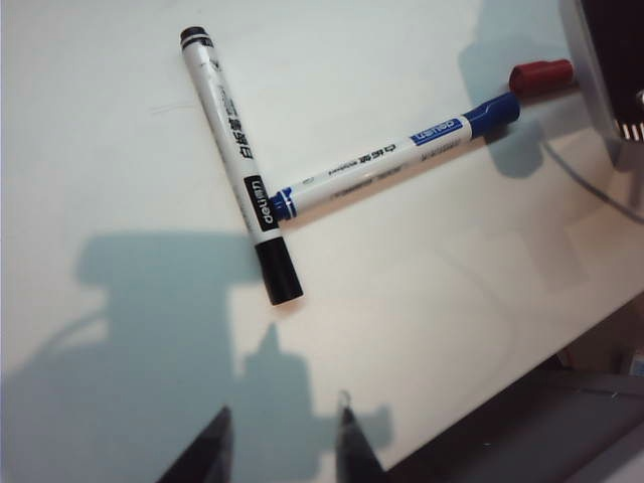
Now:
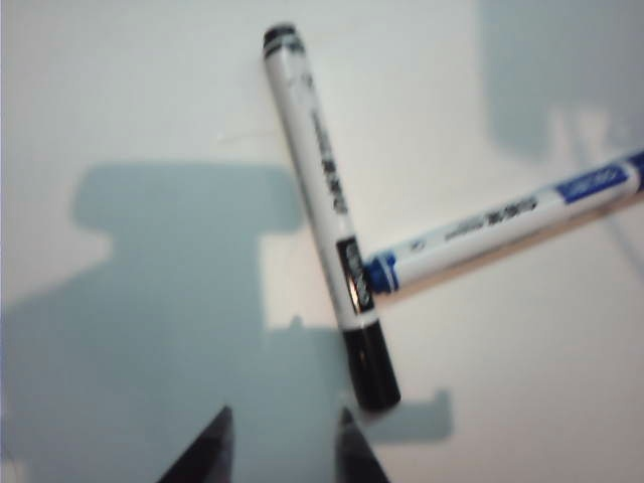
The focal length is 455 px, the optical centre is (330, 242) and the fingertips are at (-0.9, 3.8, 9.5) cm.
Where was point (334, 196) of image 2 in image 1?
[241, 145]
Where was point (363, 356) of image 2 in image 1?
[271, 263]
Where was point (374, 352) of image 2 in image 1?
[280, 260]
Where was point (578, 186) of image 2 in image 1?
[425, 134]
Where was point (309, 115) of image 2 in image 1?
[217, 88]
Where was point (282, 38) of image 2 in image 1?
[194, 35]
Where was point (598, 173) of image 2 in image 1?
[440, 124]
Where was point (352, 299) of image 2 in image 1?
[259, 220]
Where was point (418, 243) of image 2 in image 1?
[308, 179]
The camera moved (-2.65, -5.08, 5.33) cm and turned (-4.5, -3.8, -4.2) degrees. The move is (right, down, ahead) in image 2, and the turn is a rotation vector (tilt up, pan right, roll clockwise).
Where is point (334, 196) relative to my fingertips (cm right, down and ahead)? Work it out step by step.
Same point in image 1: (241, 145)
Lens distortion: small
Without the rotation = (241, 145) rotated by (4.5, 3.8, 4.2) degrees = (279, 103)
Shift in y = 103 - 196 = -93 px
Pixels from centre = 103 - 242 = -139 px
Depth = (focal length × move down - pixels from centre × move ahead) / shift = (455 × (-5.08) - (-139) × 5.33) / (-93) = (-2311.4 - (-740.87)) / (-93) = -1570.53 / (-93) = 16.9 cm
Right of the camera = (x - centre x) × depth / focal length = (334 - 330) × 16.9 / 455 = 0.1 cm
Down from the camera = (y - centre y) × depth / focal length = (196 - 242) × 16.9 / 455 = -1.7 cm
Offset = (right, down, depth) - fingertips = (0.1, -1.7, 16.9) - (-0.9, 3.8, 9.5) = (1.0, -5.5, 7.4) cm
Would closing now pinch that exact spot? no
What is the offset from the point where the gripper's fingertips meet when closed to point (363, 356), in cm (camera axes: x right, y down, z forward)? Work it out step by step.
Same point in image 1: (271, 263)
Lens distortion: small
Without the rotation = (271, 263) rotated by (4.5, 3.8, 4.2) degrees = (301, 224)
Shift in y = 224 - 356 = -132 px
Pixels from centre = 224 - 242 = -18 px
Depth = (focal length × move down - pixels from centre × move ahead) / shift = (455 × (-5.08) - (-18) × 5.33) / (-132) = (-2311.4 - (-95.94)) / (-132) = -2215.46 / (-132) = 16.8 cm
Right of the camera = (x - centre x) × depth / focal length = (363 - 330) × 16.8 / 455 = 1.2 cm
Down from the camera = (y - centre y) × depth / focal length = (356 - 242) × 16.8 / 455 = 4.2 cm
Offset = (right, down, depth) - fingertips = (1.2, 4.2, 16.8) - (-0.9, 3.8, 9.5) = (2.1, 0.4, 7.3) cm
Would closing now pinch that exact spot? no
